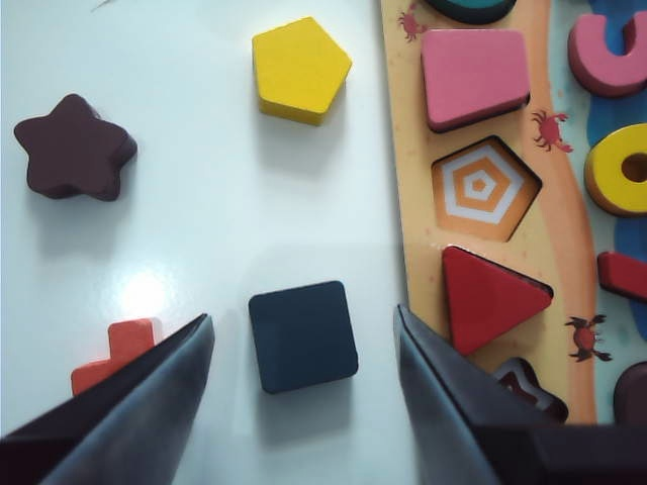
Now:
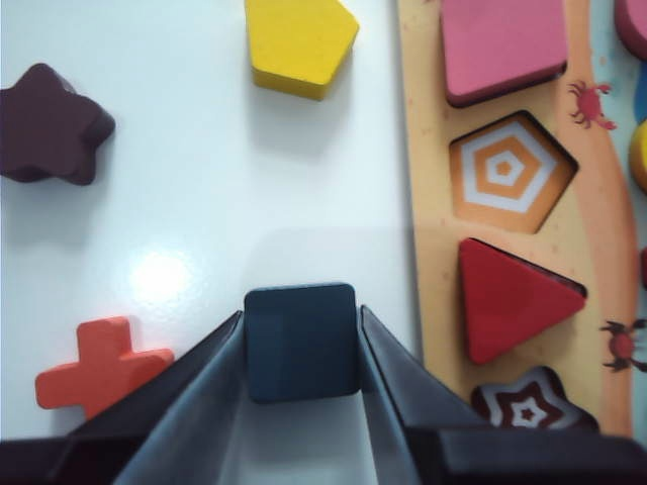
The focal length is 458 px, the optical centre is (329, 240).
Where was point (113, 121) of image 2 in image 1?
[136, 144]
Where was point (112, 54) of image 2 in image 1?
[135, 86]
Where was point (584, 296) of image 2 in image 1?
[551, 295]
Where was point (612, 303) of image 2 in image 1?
[574, 301]
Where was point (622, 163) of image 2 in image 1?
[578, 180]
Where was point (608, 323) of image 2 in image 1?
[572, 319]
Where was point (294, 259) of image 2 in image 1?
[297, 266]
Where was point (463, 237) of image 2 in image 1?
[446, 245]
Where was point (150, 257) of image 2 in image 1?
[168, 265]
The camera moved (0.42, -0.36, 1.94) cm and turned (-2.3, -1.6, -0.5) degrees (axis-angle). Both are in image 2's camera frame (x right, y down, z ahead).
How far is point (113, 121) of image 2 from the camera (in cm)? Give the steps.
Match in image 1: (136, 144)
Lens distortion: small
Corrected for the turn = (136, 144) rotated by (2.3, 1.6, 0.5) degrees = (150, 124)
Parallax in x = 150 − 113 = 37 px
Pixels from centre = 150 − 329 = -179 px
Depth = (focal length × move right − pixels from centre × move ahead) / parallax = (458 × 0.42 − (-179) × 1.94) / 37 = (192.36 − (-347.26)) / 37 = 539.62 / 37 = 14.6 cm
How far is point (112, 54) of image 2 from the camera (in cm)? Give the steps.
Match in image 1: (135, 86)
Lens distortion: small
Corrected for the turn = (135, 86) rotated by (2.3, 1.6, 0.5) degrees = (149, 65)
Parallax in x = 149 − 112 = 37 px
Pixels from centre = 149 − 329 = -180 px
Depth = (focal length × move right − pixels from centre × move ahead) / parallax = (458 × 0.42 − (-180) × 1.94) / 37 = (192.36 − (-349.2)) / 37 = 541.56 / 37 = 14.6 cm
